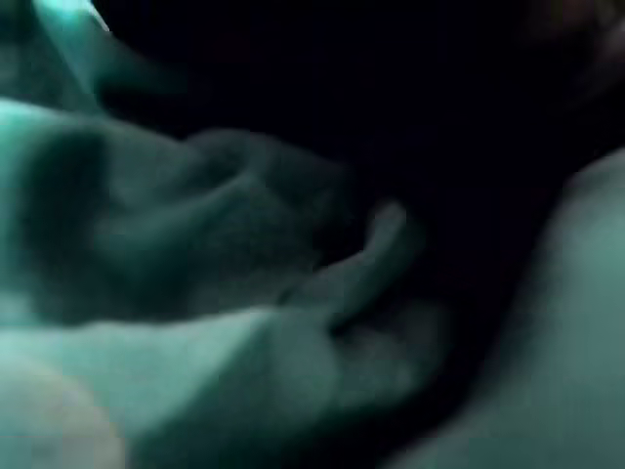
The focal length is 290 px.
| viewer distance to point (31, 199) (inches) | 2.5 |
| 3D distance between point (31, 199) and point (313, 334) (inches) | 2.6 |
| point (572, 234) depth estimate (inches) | 2.5 |
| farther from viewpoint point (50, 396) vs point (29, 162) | point (29, 162) |
